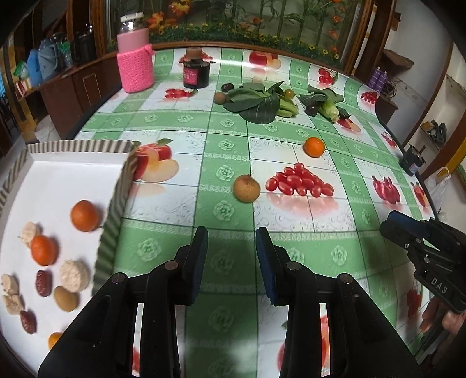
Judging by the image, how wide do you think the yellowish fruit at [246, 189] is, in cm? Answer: The yellowish fruit at [246, 189]: about 2.5 centimetres.
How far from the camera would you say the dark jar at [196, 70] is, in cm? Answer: Close to 29.8 centimetres.
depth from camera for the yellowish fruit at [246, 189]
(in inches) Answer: Its depth is about 6.7 inches.
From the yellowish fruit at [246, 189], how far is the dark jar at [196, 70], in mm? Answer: It comes to 284 millimetres.
